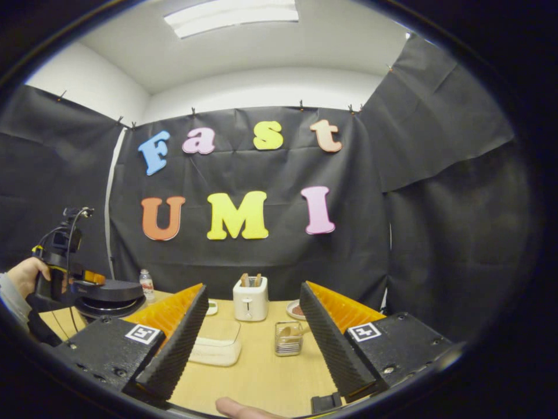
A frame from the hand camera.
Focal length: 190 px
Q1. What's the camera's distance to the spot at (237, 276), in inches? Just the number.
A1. 37.9

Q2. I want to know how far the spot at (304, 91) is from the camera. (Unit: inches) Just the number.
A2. 56.1

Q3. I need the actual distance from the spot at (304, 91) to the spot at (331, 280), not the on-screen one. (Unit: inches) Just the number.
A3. 69.6

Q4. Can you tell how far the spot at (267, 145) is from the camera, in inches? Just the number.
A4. 48.1

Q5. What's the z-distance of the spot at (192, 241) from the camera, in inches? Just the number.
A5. 39.1

